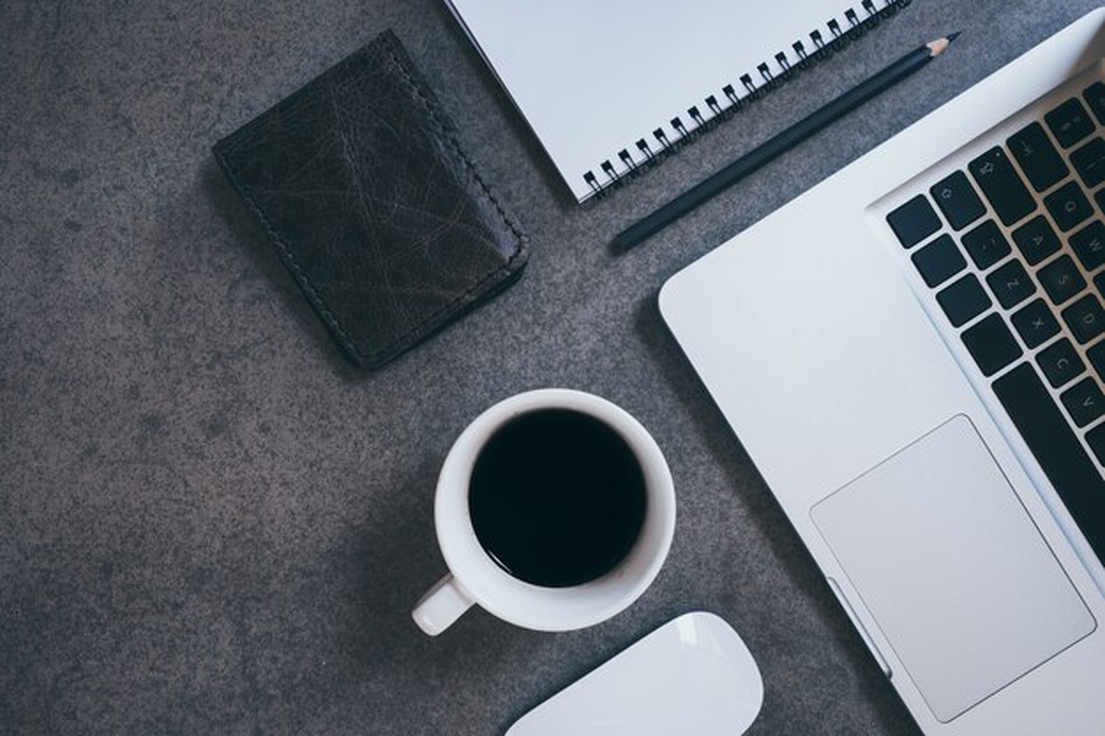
> Could you tell me the width of the black leather wallet?
(A) 54 mm (B) 88 mm (C) 34 mm
B
> The black pencil: how wide? No need to be exact.
8 mm
> The laptop key at pixel (1001, 186) — how long is it?
(A) 19 mm (B) 50 mm (C) 81 mm (D) 30 mm
D
> Is the white coffee cup more than 200 mm wide, edge to edge?
(A) No (B) Yes
A
> Teleop here, how wide is the laptop trackpad so I can set the jaws?
(A) 105 mm (B) 210 mm
A
